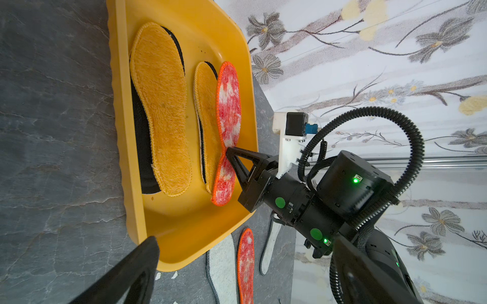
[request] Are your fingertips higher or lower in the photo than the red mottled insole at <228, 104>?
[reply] lower
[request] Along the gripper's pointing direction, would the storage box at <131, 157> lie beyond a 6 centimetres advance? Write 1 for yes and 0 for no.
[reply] 1
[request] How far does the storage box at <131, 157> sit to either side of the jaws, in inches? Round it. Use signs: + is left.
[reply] 4
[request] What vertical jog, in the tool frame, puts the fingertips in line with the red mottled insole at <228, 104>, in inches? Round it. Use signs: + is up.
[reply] 1
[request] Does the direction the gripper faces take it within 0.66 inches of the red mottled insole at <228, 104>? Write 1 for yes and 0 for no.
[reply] 0
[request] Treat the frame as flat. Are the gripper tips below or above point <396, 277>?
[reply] above
